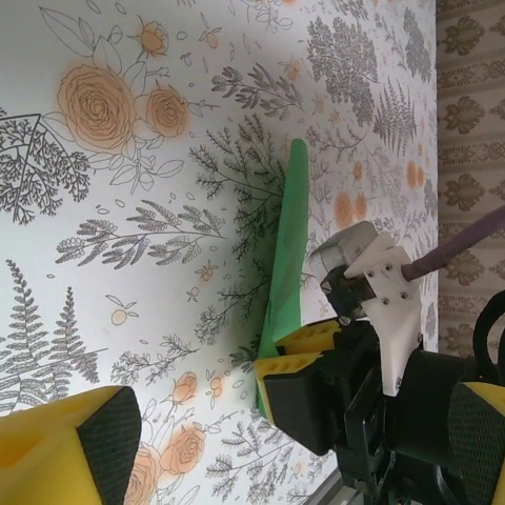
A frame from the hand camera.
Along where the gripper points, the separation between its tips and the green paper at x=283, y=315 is 19 centimeters.
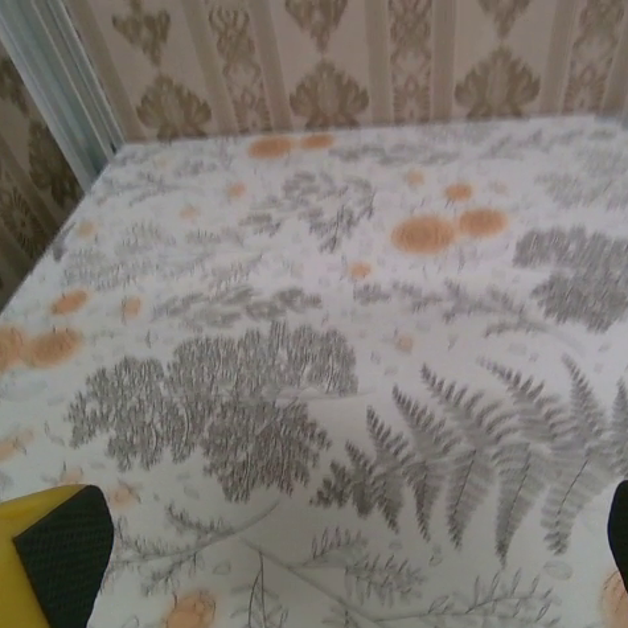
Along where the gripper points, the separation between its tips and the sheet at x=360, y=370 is 17 centimeters.
